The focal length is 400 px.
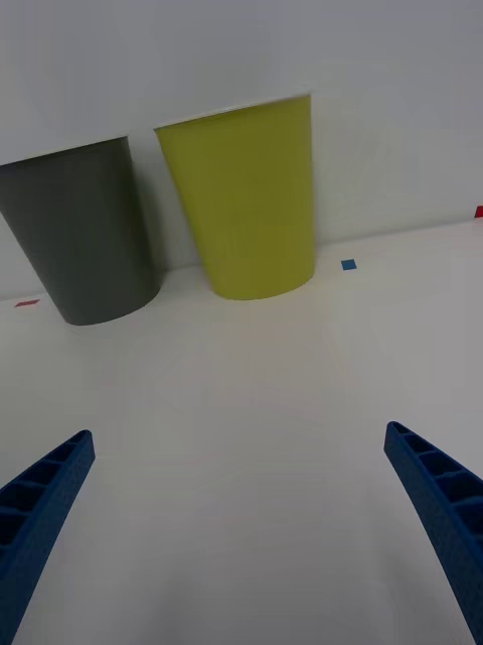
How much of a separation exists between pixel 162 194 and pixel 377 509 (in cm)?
56.3

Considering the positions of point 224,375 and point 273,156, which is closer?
point 224,375

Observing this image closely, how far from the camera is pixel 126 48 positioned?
21.31 inches

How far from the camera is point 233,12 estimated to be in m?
0.511

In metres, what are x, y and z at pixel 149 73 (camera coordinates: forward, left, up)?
(0.555, 0.129, 0.355)

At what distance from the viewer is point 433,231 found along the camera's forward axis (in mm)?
619

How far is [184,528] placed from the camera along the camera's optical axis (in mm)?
252

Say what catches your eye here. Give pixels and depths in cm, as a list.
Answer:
- gray bin (85, 242): 50.9 cm
- light green bin (252, 203): 45.9 cm

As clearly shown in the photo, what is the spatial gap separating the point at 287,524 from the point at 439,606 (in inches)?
3.39

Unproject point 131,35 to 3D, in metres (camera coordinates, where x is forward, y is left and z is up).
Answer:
(0.533, 0.149, 0.392)

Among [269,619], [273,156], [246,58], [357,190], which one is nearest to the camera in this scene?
[269,619]

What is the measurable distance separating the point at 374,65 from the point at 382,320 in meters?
0.365

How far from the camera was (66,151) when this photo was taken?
0.451 meters

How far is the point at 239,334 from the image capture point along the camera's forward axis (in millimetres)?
458

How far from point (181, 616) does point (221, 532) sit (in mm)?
49

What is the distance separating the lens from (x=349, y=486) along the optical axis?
0.255 metres

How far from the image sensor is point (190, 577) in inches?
8.82

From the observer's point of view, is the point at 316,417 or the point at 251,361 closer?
the point at 316,417
